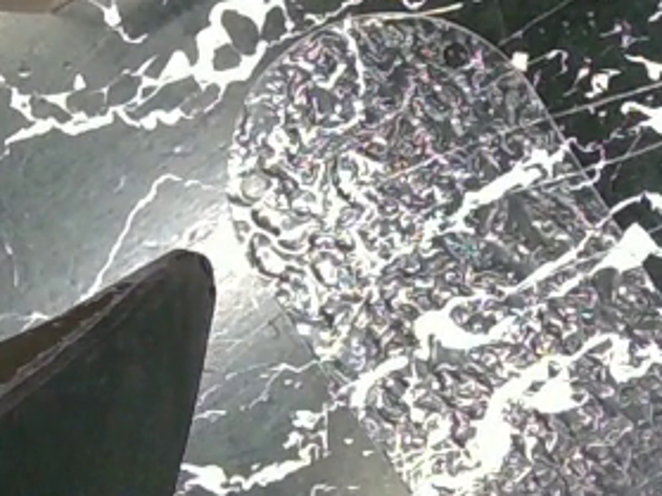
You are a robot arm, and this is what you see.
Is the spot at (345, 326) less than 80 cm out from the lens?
yes
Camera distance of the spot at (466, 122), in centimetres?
32.5 cm
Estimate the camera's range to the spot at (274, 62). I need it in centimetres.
32.6 cm
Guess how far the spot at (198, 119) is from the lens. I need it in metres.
0.333 m
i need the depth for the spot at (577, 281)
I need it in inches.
13.2 in
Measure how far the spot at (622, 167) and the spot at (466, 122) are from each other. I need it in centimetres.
6.0 cm
